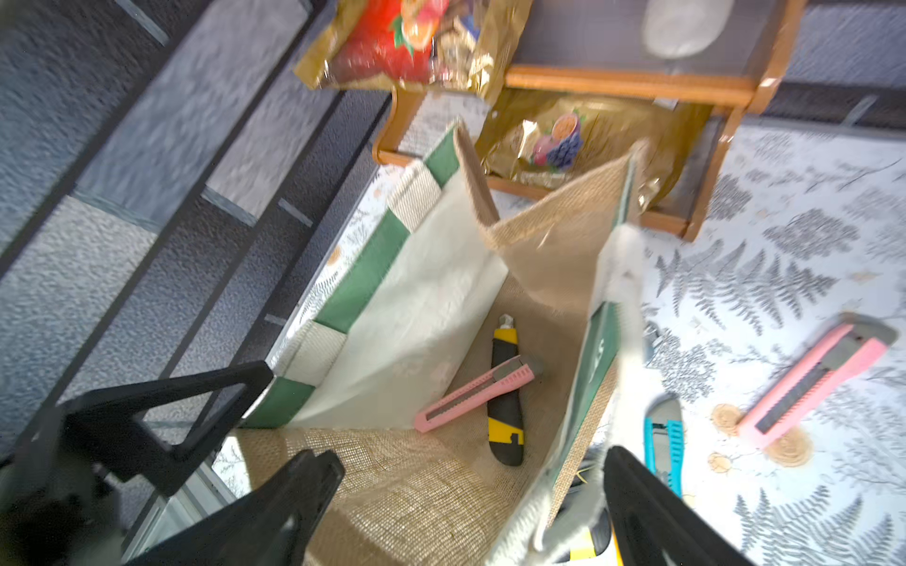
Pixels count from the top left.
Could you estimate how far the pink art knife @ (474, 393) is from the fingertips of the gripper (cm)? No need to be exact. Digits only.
27

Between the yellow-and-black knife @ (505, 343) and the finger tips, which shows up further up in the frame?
The yellow-and-black knife @ (505, 343)

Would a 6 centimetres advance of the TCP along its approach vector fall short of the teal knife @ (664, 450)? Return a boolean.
True

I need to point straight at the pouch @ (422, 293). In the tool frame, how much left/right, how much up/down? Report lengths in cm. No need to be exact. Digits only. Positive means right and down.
[-3, 5]

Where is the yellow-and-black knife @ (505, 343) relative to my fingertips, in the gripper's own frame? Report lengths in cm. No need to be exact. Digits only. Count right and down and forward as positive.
[5, 14, 25]

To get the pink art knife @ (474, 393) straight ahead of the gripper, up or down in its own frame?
down

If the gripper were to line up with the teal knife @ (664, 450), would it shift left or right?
right

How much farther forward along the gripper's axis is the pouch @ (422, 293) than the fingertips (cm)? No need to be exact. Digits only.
19

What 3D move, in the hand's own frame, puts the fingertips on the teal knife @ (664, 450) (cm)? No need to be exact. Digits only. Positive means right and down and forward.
[20, 18, 15]

